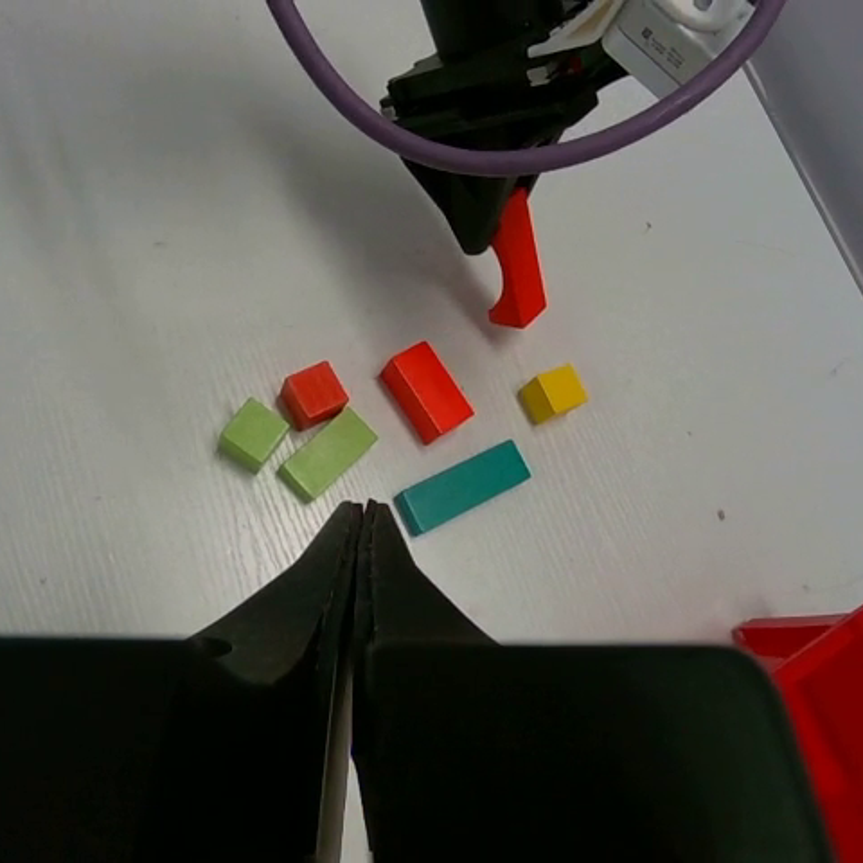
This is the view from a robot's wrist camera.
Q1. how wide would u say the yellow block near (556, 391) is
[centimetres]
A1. 3.5 cm.

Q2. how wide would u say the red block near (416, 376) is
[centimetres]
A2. 3.1 cm.

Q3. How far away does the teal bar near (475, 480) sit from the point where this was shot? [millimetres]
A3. 390 mm.

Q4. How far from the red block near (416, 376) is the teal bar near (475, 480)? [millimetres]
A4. 66 mm.

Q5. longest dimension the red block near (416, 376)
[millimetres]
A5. 50 mm.

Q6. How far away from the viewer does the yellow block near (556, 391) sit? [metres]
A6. 0.407 m.

